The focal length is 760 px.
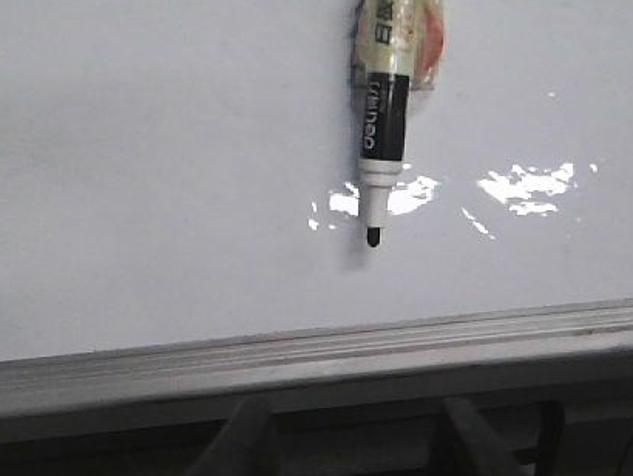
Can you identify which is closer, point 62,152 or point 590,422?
point 62,152

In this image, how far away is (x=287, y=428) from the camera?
1.197ft

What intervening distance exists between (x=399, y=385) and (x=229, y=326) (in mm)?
65

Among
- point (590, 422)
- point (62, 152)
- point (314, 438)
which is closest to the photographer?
point (62, 152)

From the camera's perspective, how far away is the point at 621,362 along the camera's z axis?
0.28m

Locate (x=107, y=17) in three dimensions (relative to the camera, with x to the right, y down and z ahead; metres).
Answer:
(-0.070, -0.074, 0.261)

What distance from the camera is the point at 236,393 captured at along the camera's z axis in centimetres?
27.2

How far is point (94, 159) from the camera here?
0.870 feet

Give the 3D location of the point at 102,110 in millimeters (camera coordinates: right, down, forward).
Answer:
(-72, -43, 264)

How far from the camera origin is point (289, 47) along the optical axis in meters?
0.26

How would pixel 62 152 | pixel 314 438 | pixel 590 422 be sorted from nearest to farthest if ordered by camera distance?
pixel 62 152
pixel 314 438
pixel 590 422

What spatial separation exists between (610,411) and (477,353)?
0.514 ft

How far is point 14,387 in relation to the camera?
0.27 meters

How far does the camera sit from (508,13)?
267 mm

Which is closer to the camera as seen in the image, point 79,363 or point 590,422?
point 79,363

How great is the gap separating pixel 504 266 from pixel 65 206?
0.510 ft

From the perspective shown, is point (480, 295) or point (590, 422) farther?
point (590, 422)

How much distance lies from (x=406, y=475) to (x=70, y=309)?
21.0 cm

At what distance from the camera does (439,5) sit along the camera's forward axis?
0.843ft

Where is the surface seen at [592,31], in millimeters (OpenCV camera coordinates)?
(98, -74, 268)

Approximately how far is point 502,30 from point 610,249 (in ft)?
0.29

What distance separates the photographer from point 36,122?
10.37 inches

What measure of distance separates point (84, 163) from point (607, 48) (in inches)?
7.40
